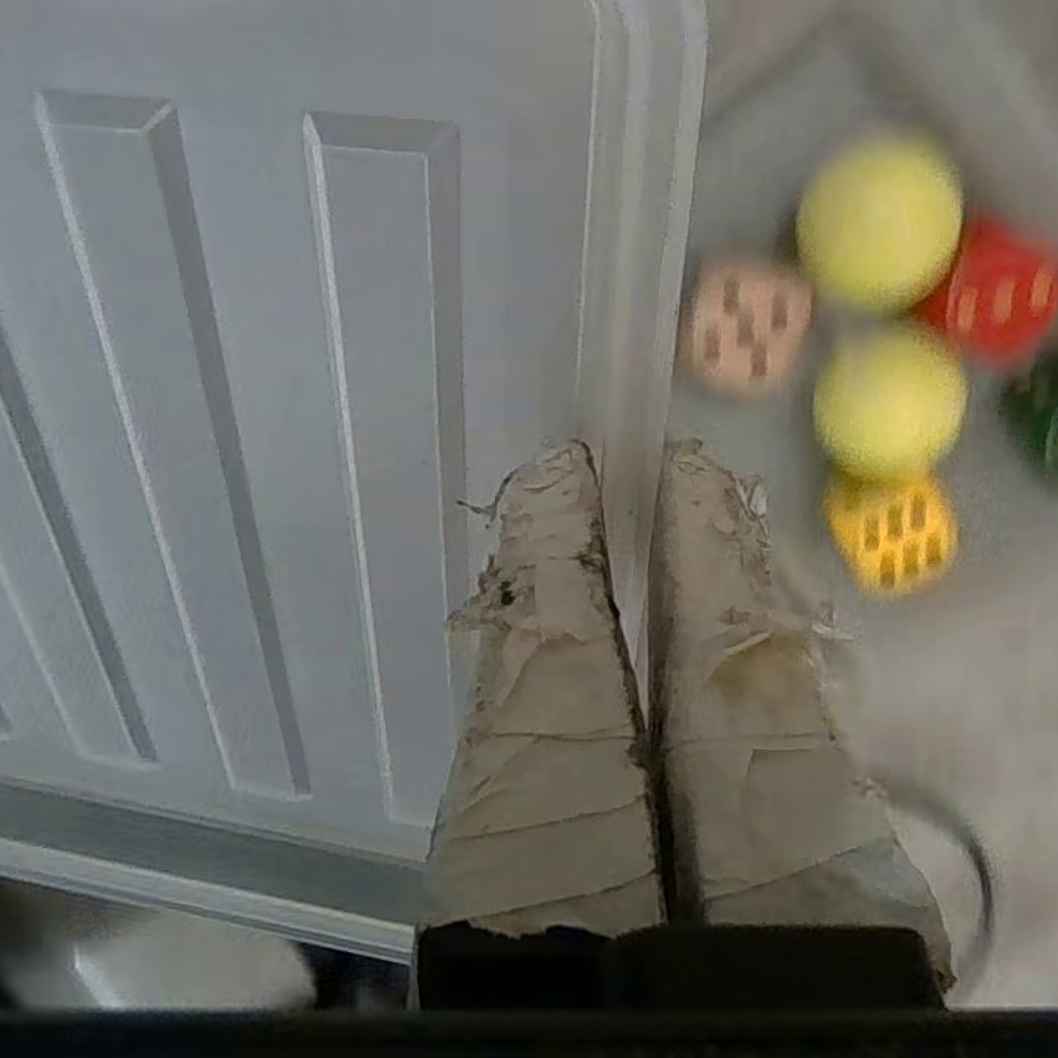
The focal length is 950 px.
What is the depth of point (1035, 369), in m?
0.41
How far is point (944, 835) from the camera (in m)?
0.56
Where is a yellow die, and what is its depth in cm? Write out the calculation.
Location: (892, 519)
Endpoints: (831, 534), (956, 536)
Apparent size = √((956 - 831)² + (536 - 534)²) = 125 px
Real size ≈ 5.4 cm
Distance = focal length · real size / apparent size = 950 · 5.4 / 125 = 41.0 cm
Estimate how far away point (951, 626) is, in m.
0.49
